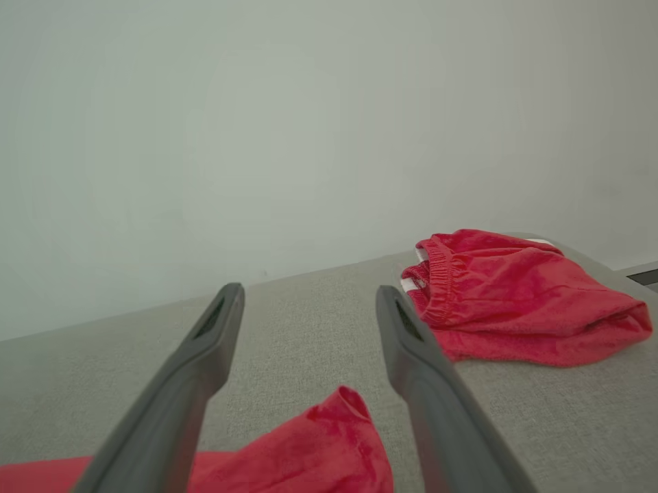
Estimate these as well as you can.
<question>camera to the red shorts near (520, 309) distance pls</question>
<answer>267 millimetres</answer>
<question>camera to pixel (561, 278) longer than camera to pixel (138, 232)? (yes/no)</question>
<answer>no</answer>
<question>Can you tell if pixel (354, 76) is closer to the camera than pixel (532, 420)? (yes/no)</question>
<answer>no</answer>
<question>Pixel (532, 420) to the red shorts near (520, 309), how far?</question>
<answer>82 millimetres</answer>
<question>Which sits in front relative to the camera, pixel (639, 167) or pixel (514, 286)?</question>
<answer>pixel (514, 286)</answer>
